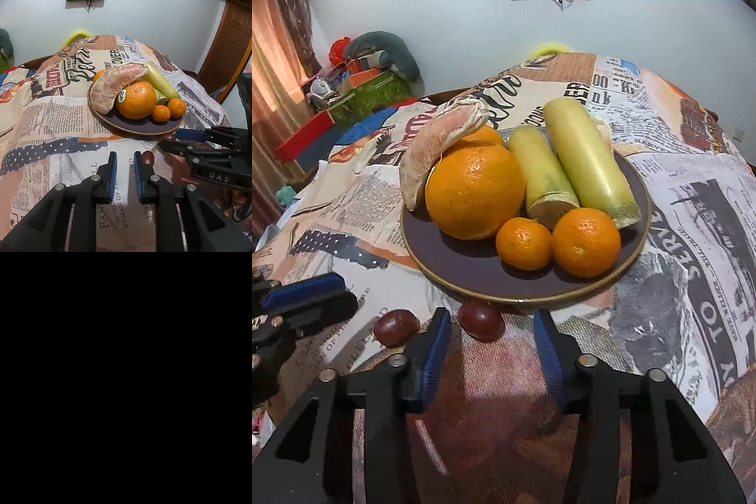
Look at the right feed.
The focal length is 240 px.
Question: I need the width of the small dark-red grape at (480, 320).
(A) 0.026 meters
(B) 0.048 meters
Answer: (A) 0.026 meters

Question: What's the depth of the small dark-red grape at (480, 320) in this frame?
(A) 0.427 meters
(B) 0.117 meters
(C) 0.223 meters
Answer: (B) 0.117 meters

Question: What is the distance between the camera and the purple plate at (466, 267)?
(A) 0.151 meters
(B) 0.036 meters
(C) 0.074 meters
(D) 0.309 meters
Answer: (A) 0.151 meters

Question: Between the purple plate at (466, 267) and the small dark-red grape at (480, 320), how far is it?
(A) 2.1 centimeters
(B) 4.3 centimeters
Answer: (B) 4.3 centimeters

